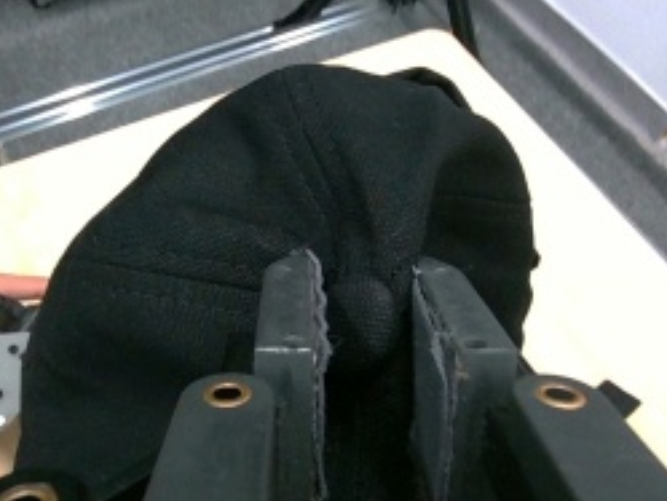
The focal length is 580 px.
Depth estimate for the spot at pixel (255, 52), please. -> ~1456mm
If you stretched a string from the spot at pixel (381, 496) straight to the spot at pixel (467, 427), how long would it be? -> ~30mm
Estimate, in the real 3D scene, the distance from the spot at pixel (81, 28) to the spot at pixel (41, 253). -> ~1210mm
